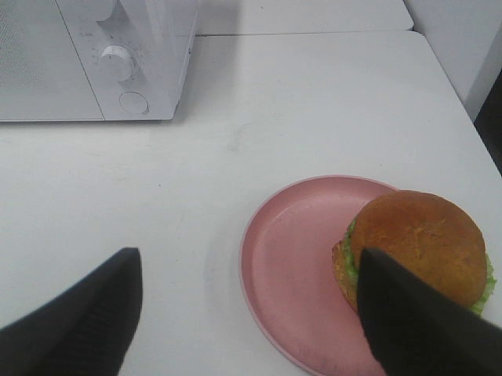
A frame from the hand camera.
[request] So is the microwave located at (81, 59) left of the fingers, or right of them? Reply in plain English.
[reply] I'm going with left.
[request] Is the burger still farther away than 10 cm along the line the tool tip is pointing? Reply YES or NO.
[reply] YES.
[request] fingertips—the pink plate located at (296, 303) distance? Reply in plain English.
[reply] 26.1 cm away.
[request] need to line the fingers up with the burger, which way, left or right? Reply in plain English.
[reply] I'm going with right.
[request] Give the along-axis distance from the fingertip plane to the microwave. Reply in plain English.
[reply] Approx. 37.9 cm.
